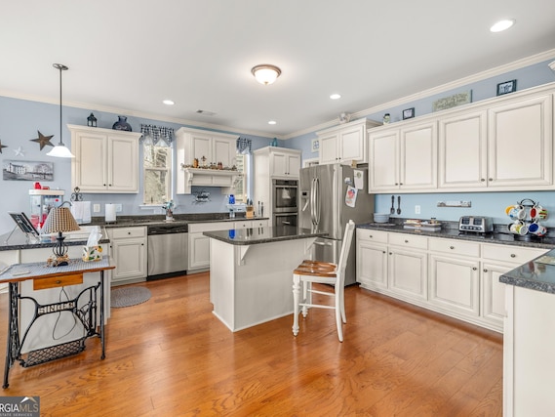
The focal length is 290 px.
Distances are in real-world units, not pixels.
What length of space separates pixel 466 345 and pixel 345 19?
293 cm

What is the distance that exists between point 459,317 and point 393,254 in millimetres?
958

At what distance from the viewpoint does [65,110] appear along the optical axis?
4357 millimetres

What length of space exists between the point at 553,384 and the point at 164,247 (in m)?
4.47

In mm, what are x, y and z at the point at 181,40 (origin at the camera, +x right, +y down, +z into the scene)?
(-867, -1530, 2644)

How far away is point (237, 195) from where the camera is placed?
5976 millimetres

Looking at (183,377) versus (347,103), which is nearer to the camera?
(183,377)

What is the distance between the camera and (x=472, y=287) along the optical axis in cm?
277

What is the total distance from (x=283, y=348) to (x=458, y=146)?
287cm

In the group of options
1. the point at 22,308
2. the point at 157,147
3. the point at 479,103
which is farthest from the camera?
the point at 157,147

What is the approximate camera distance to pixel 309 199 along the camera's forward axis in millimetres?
4486

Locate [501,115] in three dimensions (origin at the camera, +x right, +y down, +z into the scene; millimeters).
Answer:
(2291, -945, 2814)

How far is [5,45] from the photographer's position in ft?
9.16

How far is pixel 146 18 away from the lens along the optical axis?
2323 mm

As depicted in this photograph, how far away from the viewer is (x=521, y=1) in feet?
6.58

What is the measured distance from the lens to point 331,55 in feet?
9.36

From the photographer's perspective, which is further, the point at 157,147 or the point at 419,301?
the point at 157,147

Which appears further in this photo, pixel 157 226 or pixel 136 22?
pixel 157 226

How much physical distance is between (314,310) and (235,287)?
1050mm

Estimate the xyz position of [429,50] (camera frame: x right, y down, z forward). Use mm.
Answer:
(1476, -1530, 2701)

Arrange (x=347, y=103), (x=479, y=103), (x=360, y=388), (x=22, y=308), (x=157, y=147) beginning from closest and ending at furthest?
(x=360, y=388), (x=22, y=308), (x=479, y=103), (x=347, y=103), (x=157, y=147)

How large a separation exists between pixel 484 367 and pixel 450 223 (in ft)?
5.96

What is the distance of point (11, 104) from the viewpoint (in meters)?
4.04
